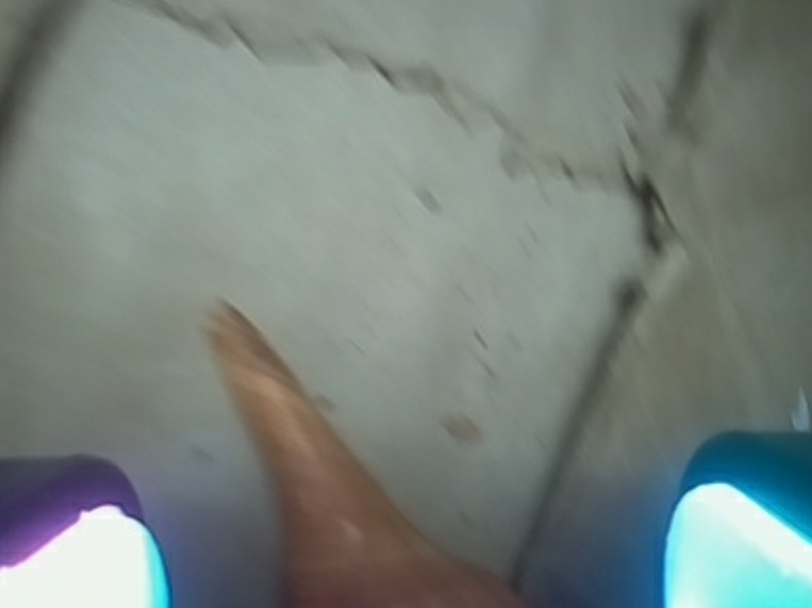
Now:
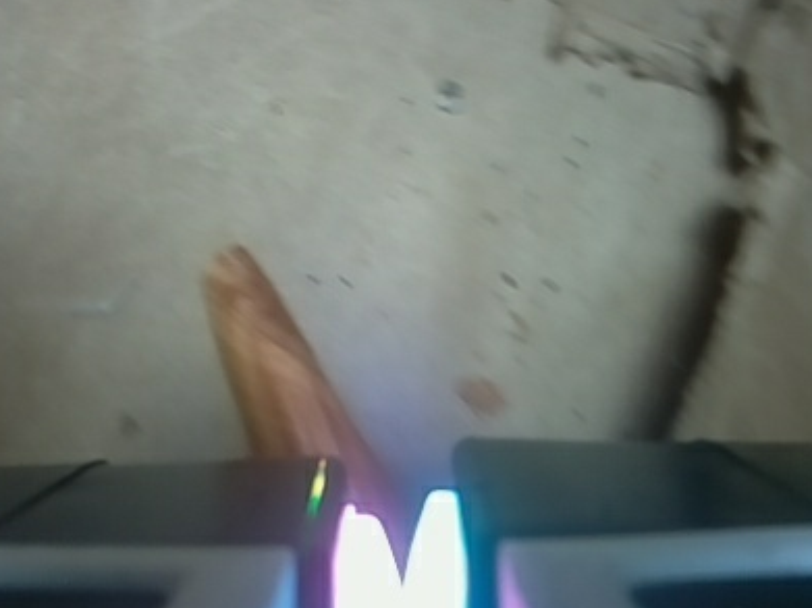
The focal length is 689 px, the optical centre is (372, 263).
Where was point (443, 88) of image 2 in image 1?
[425, 201]
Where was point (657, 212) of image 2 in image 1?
[594, 284]
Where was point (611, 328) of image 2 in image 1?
[562, 375]
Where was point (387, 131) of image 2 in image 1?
[382, 234]
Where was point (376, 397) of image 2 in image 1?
[382, 431]
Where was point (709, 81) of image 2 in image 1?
[629, 183]
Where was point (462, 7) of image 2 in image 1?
[435, 139]
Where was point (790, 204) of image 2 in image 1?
[703, 272]
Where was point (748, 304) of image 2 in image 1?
[673, 352]
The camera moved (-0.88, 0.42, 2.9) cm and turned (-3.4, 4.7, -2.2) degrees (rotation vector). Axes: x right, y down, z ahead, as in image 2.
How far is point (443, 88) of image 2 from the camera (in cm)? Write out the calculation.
Same point in image 1: (425, 201)
Lens distortion: small
Corrected for the turn = (425, 201) rotated by (3.4, -4.7, 2.2) degrees = (372, 161)
Shift in y = 161 − 88 = 73 px
Pixels from centre = 161 − 263 = -102 px
Depth = (focal length × move down − pixels from centre × move ahead) / shift = (689 × 0.42 − (-102) × 2.9) / 73 = (289.38 − (-295.8)) / 73 = 585.18 / 73 = 8.0 cm
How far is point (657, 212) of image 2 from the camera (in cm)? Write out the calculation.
Same point in image 1: (594, 284)
Lens distortion: small
Corrected for the turn = (594, 284) rotated by (3.4, -4.7, 2.2) degrees = (533, 250)
Shift in x = 533 − 657 = -124 px
Pixels from centre = 533 − 372 = 161 px
Depth = (focal length × move right − pixels from centre × move ahead) / shift = (689 × (-0.88) − 161 × 2.9) / (-124) = (-606.32 − 466.9) / (-124) = -1073.22 / (-124) = 8.7 cm
